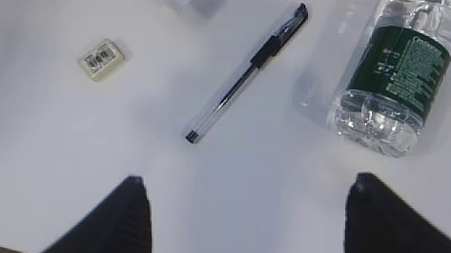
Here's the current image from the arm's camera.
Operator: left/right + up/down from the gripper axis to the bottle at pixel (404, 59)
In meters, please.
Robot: Move the gripper 0.115 m to the right and 0.047 m down.
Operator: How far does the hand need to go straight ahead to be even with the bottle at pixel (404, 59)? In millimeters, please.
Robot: Estimated 210 mm.
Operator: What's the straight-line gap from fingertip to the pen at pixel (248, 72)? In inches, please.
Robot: About 11.0 in straight-line.
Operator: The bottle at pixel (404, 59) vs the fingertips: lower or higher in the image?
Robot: In the image, the bottle at pixel (404, 59) appears higher than the fingertips.
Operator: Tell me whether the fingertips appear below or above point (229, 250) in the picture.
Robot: The fingertips appear above point (229, 250) in the picture.
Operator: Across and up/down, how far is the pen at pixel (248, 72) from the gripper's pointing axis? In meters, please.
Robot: The in-plane displacement from the gripper axis to the pen at pixel (248, 72) amounts to 0.008 m to the right and 0.080 m down.
